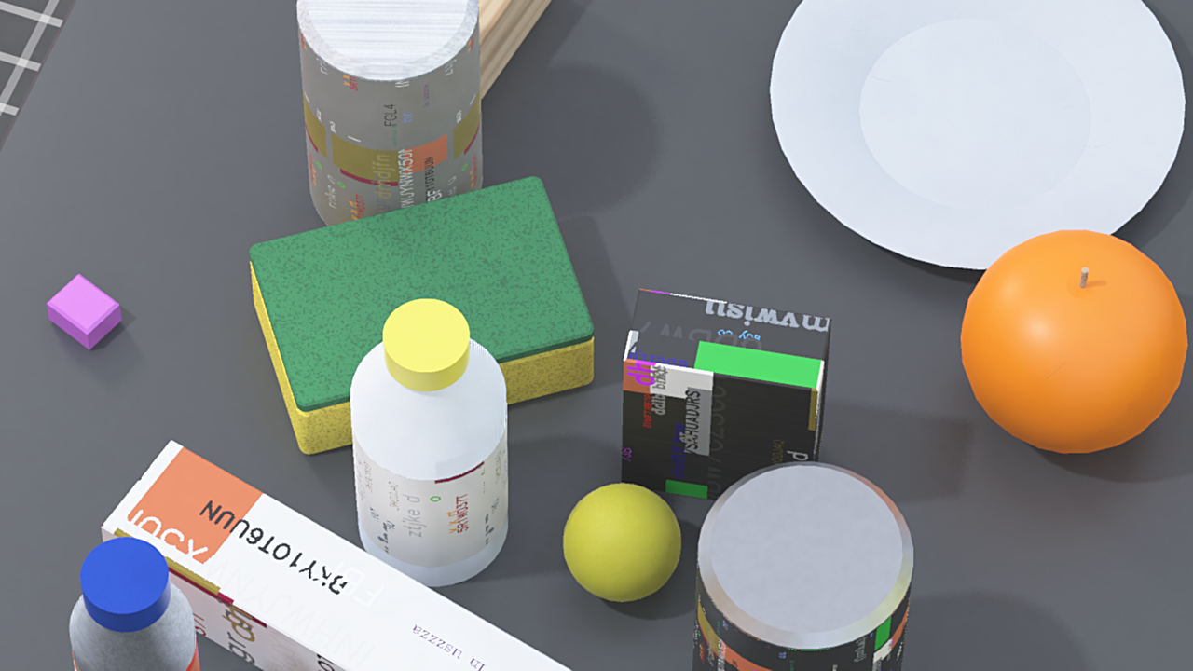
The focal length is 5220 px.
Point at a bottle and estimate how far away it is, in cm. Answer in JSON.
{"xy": [431, 447], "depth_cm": 182.6}
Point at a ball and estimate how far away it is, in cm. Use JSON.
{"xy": [622, 542], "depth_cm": 186.9}
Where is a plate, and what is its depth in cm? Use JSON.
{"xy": [977, 118], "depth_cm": 201.1}
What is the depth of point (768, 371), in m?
1.851
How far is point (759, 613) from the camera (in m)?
1.774
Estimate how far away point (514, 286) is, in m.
1.930
